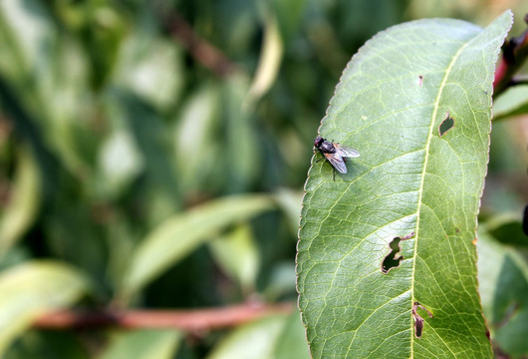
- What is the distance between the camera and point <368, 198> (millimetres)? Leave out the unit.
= 130
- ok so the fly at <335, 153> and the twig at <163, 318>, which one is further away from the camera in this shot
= twig
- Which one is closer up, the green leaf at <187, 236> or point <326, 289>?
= point <326, 289>
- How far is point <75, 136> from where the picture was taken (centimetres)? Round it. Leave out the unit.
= 26
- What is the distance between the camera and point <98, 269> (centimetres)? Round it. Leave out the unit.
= 31
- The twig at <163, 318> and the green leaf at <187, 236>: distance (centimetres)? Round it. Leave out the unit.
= 2
